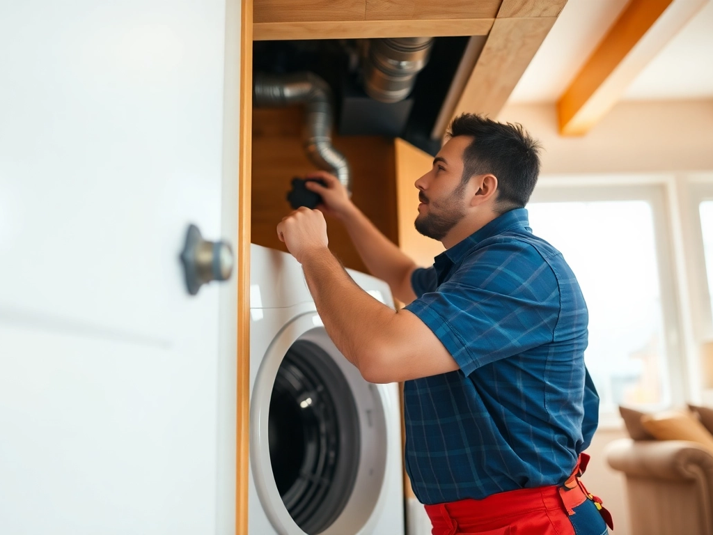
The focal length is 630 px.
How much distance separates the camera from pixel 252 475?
1.07 meters

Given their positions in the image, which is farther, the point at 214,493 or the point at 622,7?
the point at 622,7

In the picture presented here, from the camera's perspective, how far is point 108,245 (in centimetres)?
42

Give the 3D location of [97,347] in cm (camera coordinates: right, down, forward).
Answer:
(-17, 5, 41)

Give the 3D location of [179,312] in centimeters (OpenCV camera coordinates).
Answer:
(-16, 4, 58)

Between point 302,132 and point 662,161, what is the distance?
291cm

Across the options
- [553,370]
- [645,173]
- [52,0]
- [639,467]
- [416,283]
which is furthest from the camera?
[645,173]

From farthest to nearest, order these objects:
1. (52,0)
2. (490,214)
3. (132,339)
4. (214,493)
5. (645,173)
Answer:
(645,173) → (490,214) → (214,493) → (132,339) → (52,0)

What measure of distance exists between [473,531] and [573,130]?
3.48 metres

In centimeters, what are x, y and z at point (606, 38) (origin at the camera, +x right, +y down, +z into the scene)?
(130, -119, 335)

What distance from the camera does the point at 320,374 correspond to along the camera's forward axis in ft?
4.95

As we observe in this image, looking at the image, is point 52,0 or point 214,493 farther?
point 214,493

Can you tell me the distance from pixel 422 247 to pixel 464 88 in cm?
62

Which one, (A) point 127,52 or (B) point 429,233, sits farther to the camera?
(B) point 429,233

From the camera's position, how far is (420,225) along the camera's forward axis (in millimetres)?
1488

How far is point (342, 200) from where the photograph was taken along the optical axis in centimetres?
181

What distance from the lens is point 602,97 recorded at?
143 inches

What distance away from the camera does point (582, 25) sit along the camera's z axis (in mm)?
3217

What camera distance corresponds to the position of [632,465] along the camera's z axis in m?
3.12

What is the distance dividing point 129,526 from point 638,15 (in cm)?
317

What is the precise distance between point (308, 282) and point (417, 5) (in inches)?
28.6

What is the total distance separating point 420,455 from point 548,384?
11.2 inches

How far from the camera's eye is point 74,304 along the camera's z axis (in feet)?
1.22
